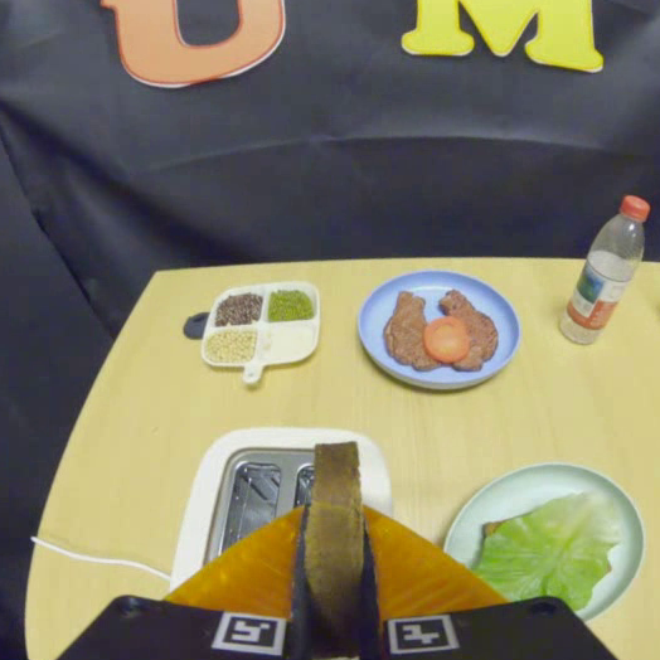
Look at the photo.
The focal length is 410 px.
the move from the toaster at x=232, y=479 to the leafy greens at x=548, y=551 in camera left/right, up/down, forward/back?
(a) left: 25.6cm, down: 12.5cm and forward: 5.5cm
(b) right: 25.6cm, up: 12.5cm and forward: 5.5cm
(c) right: 25.6cm, down: 12.5cm and forward: 5.5cm
(d) left: 25.6cm, up: 12.5cm and forward: 5.5cm
Answer: (c)
Is the toaster farther from the camera or closer to it than the bottle?
(a) closer
(b) farther
Answer: (a)
Someone wants to drag the leafy greens to the divided tray at x=262, y=326. Do they drag it right or left in the picture?
(a) right
(b) left
Answer: (b)
